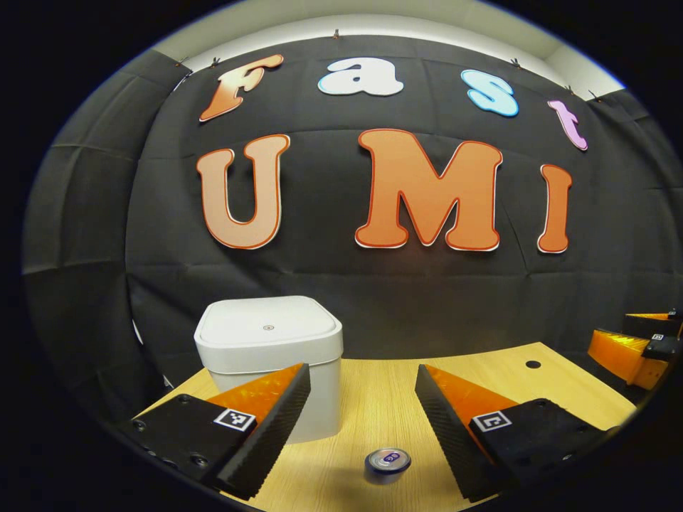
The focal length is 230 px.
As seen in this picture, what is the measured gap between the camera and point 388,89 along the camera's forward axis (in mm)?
451

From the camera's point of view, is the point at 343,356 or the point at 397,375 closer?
the point at 397,375

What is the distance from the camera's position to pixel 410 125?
0.46 m

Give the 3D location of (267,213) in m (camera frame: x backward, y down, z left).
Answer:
(-0.526, -0.116, 0.182)

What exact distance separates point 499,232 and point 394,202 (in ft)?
0.96

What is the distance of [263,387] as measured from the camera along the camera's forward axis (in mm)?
105

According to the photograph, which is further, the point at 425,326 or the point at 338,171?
the point at 425,326

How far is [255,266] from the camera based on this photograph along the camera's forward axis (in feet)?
1.90

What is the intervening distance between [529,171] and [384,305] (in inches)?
23.45

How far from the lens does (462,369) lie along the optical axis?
1.733ft

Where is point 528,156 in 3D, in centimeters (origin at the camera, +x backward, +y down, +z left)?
(-42.0, -33.0, -51.4)

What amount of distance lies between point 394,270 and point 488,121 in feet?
1.81

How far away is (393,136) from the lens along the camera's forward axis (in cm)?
45.6

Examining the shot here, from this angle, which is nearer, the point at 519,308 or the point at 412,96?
the point at 412,96

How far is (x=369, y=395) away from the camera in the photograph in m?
0.48

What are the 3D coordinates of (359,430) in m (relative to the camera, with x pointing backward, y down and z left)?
(-0.345, 0.417, -0.027)

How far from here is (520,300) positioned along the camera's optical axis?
0.52 m

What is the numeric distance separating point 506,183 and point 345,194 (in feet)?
1.38

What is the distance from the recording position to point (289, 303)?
0.42 m

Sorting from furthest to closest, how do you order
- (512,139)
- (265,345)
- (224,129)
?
(224,129) > (512,139) > (265,345)

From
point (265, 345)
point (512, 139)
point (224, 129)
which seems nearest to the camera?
point (265, 345)

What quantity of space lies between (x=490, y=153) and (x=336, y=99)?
432 millimetres

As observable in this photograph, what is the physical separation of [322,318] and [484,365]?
0.56 metres
